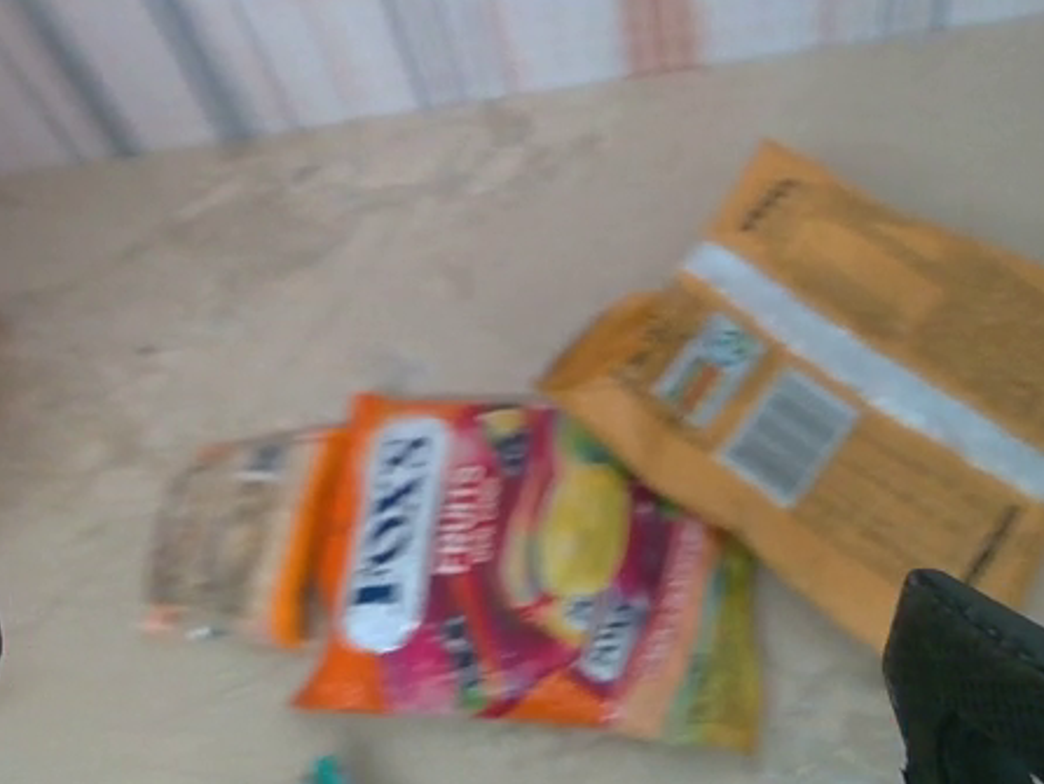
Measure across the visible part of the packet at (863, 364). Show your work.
True span ≈ 13.5 cm
Edge pixels: (747, 542), (949, 234)
Span in the image = √((949 - 747)² + (542 - 234)²) = 368 px
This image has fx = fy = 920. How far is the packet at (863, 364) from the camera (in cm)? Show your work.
Distance = focal length × true span / span in the image = 920 × 13.5 / 368 = 33.8 cm
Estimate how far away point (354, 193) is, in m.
0.529
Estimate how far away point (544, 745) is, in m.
0.314
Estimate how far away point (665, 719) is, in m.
0.294
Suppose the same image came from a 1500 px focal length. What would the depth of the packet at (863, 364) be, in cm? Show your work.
Distance = focal length × true span / span in the image = 1500 × 13.5 / 368 = 55.0 cm
